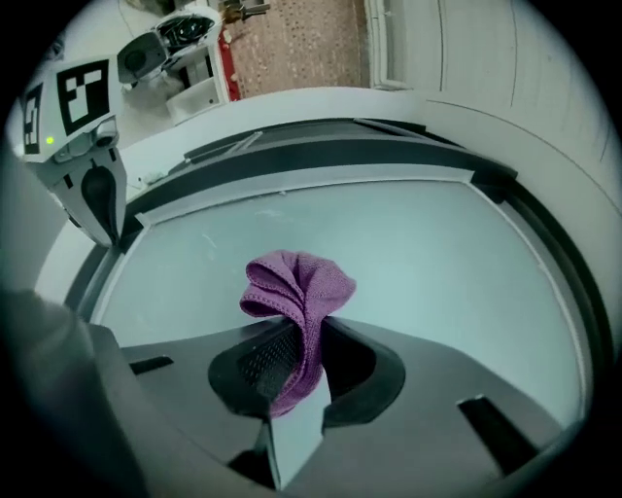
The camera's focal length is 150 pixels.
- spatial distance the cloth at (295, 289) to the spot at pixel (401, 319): 14.7 cm
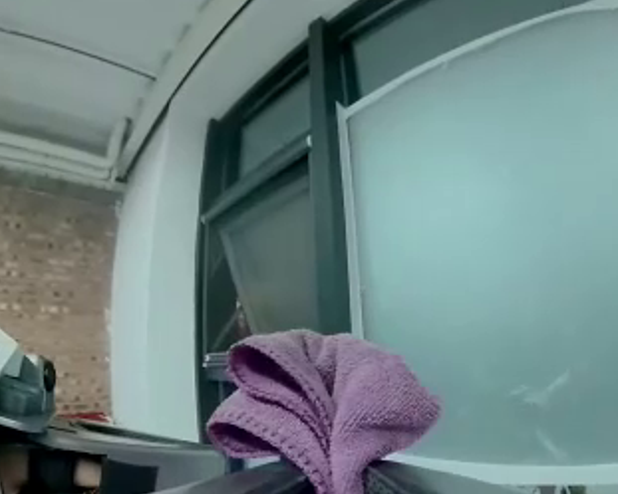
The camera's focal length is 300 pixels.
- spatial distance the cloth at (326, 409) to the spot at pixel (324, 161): 98.8 cm
